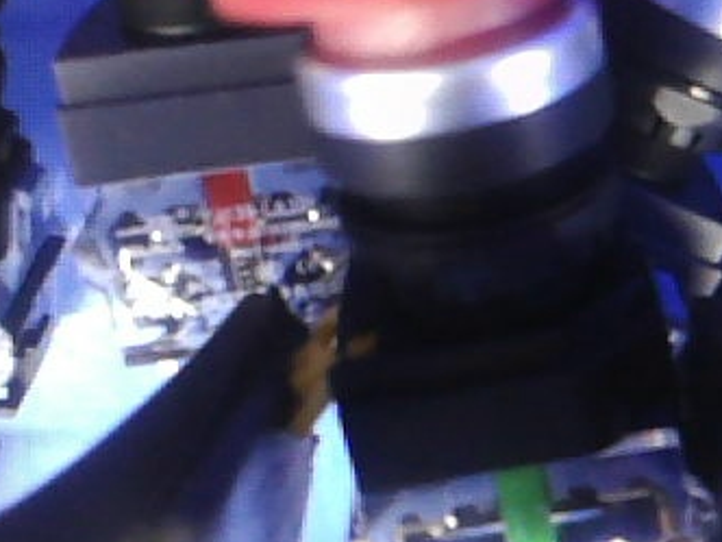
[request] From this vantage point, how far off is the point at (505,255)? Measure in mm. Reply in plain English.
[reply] The depth of the point at (505,255) is 101 millimetres.
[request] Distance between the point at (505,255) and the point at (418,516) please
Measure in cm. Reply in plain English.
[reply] The point at (505,255) and the point at (418,516) are 2.6 centimetres apart.
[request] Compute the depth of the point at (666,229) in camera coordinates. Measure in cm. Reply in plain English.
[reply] The camera sees the point at (666,229) at a depth of 12.4 centimetres.
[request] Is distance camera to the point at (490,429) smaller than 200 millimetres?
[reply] Yep
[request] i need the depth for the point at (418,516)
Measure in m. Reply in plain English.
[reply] In this image, the depth of the point at (418,516) is roughly 0.106 metres.
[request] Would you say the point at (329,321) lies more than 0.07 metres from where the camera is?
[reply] Yep
